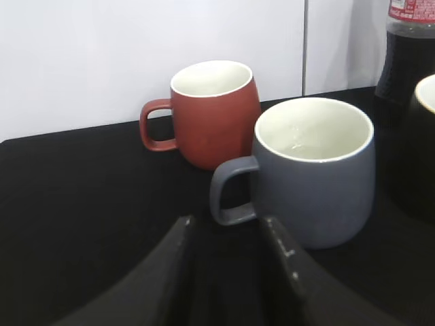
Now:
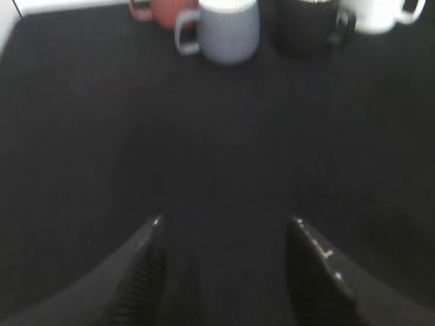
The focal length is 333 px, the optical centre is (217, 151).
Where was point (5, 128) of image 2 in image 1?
out of view
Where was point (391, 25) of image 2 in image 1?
out of view
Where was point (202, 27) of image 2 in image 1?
[263, 183]
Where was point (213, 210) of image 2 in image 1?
out of view
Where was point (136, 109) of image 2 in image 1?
out of view
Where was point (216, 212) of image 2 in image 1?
out of view
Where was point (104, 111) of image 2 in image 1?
out of view
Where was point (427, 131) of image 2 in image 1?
out of view
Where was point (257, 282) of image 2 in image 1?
out of view
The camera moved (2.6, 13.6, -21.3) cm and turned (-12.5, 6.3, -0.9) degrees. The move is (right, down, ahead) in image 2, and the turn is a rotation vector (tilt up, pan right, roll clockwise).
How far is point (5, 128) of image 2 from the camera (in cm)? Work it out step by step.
Match in image 1: out of view, so can't triangulate
Depth by eye ≈ 40.3 cm
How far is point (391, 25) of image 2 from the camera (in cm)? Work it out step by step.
Match in image 1: out of view, so can't triangulate
Depth by eye ≈ 51.4 cm
